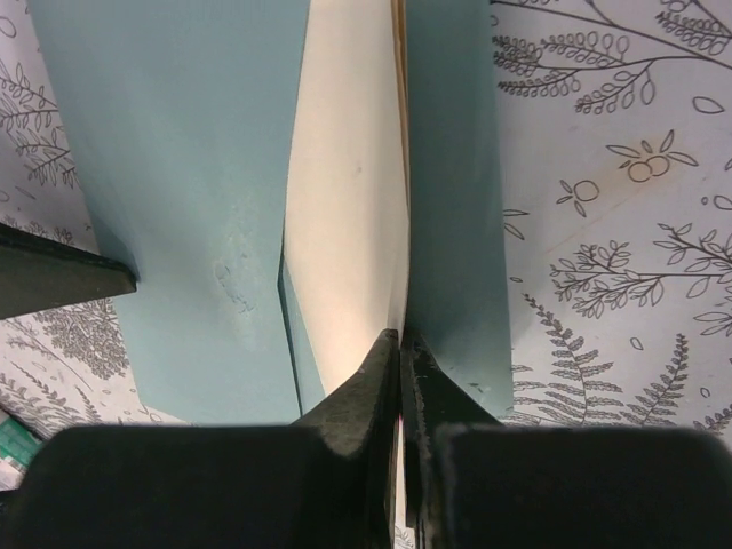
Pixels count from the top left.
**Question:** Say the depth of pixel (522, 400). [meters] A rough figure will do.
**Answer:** I'd estimate 0.16 m.

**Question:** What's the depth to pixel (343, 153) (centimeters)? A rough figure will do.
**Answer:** 13 cm.

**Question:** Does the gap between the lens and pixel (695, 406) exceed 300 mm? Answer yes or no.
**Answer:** No.

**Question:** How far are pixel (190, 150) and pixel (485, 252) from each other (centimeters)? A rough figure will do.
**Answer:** That's roughly 10 cm.

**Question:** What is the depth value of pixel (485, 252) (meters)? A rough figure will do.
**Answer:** Pixel (485, 252) sits about 0.14 m away.

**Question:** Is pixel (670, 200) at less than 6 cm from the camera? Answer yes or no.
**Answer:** No.

